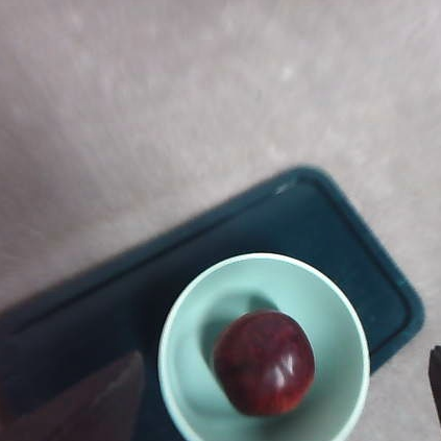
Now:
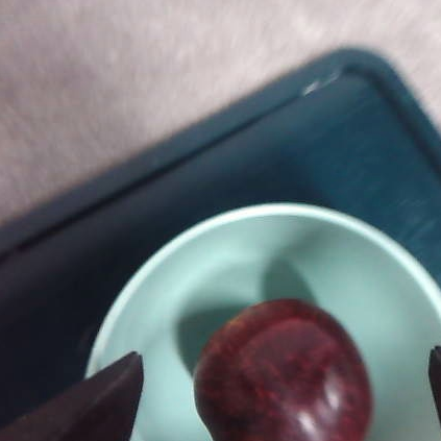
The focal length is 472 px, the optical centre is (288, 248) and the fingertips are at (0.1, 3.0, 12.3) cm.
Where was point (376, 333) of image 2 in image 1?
[318, 332]
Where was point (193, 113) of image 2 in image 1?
[207, 204]
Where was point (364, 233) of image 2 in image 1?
[309, 269]
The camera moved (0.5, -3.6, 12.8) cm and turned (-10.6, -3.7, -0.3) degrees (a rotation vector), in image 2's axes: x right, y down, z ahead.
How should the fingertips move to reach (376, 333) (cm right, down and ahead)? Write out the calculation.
In image 1: (318, 332)
Lens distortion: small
With the camera's turn undone = (318, 332) rotated by (10.6, 3.7, 0.3) degrees = (348, 244)
Disparity in y = 244 - 333 = -89 px
Pixels from centre = 244 - 248 = -4 px
Depth = (focal length * move down - pixels from centre * move ahead) / disparity = (472 * (-3.6) - (-4) * 12.8) / (-89) = (-1699.2 - (-51.2)) / (-89) = -1648 / (-89) = 18.5 cm
Right of the camera = (x - centre x) * depth / focal length = (376 - 288) * 18.5 / 472 = 3.4 cm
Down from the camera = (y - centre y) * depth / focal length = (333 - 248) * 18.5 / 472 = 3.3 cm
From the fingertips = (right, down, depth) - fingertips = (3.4, 3.3, 18.5) - (0.1, 3.0, 12.3) = (3.3, 0.3, 6.2) cm
Would the fingertips close on that exact spot? no
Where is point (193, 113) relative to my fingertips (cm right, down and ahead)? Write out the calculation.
In image 1: (207, 204)
Lens distortion: small
With the camera's turn undone = (207, 204) rotated by (10.6, 3.7, 0.3) degrees = (236, 114)
Disparity in x = 236 - 193 = 43 px
Pixels from centre = 236 - 288 = -52 px
Depth = (focal length * move right - pixels from centre * move ahead) / disparity = (472 * 0.5 - (-52) * 12.8) / 43 = (236 - (-665.6)) / 43 = 901.6 / 43 = 21.0 cm
Right of the camera = (x - centre x) * depth / focal length = (193 - 288) * 21.0 / 472 = -4.2 cm
Down from the camera = (y - centre y) * depth / focal length = (113 - 248) * 21.0 / 472 = -6.0 cm
From the fingertips = (right, down, depth) - fingertips = (-4.2, -6.0, 21.0) - (0.1, 3.0, 12.3) = (-4.3, -9.0, 8.7) cm
Would the fingertips close on that exact spot? no
